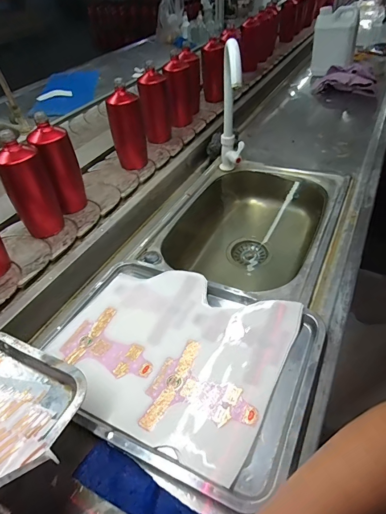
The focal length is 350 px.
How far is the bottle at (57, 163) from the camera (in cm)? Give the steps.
Endpoints: (35, 113), (83, 209)
True size: about 22.4 cm
Apparent size = sqrt((83 - 35)^2 + (209 - 113)^2) = 107 px
Depth = focal length * true size / apparent size = 350 * 22.4 / 107 = 73.3 cm
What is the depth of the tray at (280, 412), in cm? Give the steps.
Endpoints: (42, 344), (309, 420)
True size: about 40.0 cm
Apparent size = sqrt((309 - 42)^2 + (420 - 344)^2) = 278 px
Depth = focal length * true size / apparent size = 350 * 40.0 / 278 = 50.4 cm
